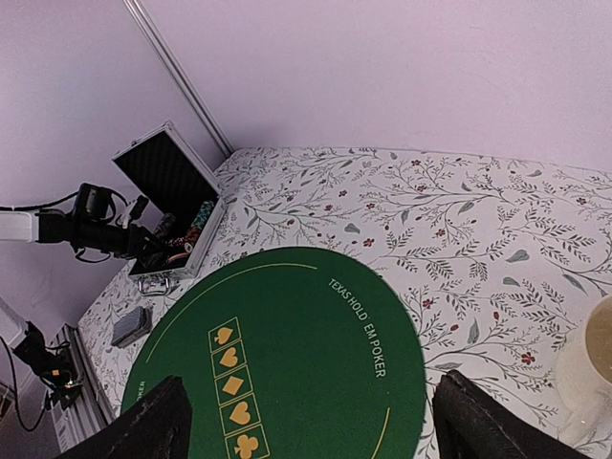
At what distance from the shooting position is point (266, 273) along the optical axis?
0.521m

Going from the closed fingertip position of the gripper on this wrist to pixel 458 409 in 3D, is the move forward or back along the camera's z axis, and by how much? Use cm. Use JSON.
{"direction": "back", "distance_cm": 1.8}

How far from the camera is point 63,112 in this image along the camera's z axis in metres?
0.637

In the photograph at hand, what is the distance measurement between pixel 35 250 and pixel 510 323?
0.995 metres

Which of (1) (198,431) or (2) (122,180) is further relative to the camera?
(2) (122,180)

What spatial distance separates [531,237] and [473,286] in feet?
0.352

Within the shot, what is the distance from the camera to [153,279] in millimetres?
633

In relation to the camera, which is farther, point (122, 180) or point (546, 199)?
point (122, 180)

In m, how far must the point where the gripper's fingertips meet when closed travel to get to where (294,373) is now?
0.305

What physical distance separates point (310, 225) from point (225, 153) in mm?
564

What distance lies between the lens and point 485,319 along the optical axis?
1.030ft

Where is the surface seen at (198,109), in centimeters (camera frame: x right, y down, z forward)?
(-33.0, -35.7, 90.8)

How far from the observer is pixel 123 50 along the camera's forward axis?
0.711 m

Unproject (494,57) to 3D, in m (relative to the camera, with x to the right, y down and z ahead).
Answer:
(0.262, -0.237, 0.361)

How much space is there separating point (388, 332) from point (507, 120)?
0.363m

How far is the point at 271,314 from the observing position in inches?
17.86

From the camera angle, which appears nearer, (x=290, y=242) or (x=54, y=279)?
(x=290, y=242)

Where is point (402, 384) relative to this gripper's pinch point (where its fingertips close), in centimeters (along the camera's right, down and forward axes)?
(9.8, 11.3, 21.3)

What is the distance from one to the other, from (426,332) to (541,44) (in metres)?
0.397

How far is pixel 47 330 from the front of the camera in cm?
68.3

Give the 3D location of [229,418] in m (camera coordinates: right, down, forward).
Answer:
(-0.099, 0.240, 0.355)

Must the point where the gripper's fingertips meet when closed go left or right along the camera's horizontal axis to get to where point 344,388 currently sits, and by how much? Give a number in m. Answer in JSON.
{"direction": "right", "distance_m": 0.040}

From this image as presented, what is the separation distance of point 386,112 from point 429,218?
22.8 cm

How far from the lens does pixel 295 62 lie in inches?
23.47

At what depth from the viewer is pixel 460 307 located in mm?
340

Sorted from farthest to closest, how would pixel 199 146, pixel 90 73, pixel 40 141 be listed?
pixel 199 146
pixel 90 73
pixel 40 141

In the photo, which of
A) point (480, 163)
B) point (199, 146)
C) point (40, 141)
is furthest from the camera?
point (199, 146)
